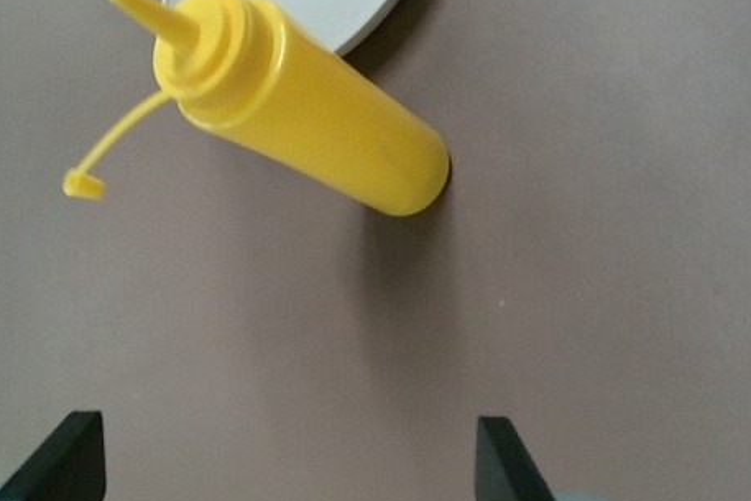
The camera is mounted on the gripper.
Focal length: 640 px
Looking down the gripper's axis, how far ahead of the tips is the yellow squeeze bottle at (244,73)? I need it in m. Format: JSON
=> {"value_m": 0.038}
